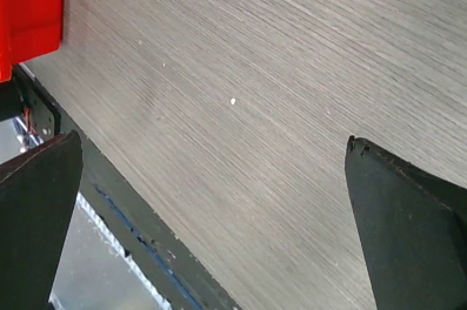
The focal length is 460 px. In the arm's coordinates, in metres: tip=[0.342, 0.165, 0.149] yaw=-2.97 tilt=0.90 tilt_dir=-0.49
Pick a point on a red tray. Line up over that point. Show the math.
Red tray: pixel (2, 4)
Where the gripper would land: (396, 60)
Gap right in the image ≈ -0.340 m
Gap up in the image ≈ -0.008 m (as if seen from straight overhead; perspective puts the point's pixel above the landing spot)
Image right, in the arm's axes = (cos(yaw), sin(yaw)) = (cos(-2.97), sin(-2.97)) = (-0.985, -0.171)
Image up, in the arm's axes = (-sin(yaw), cos(yaw)) = (0.171, -0.985)
Move = gap right * image right + gap up * image up = -0.340 * (-0.985, -0.171) + (-0.008) * (0.171, -0.985) = (0.334, 0.066) m
Target = tip + move = (0.342, 0.165) + (0.334, 0.066) = (0.676, 0.231) m
Length of the move = sqrt(0.334^2 + 0.066^2) = 0.340 m
Lined up to begin with (within 0.02 m)? 0.340 >= 0.02, so no
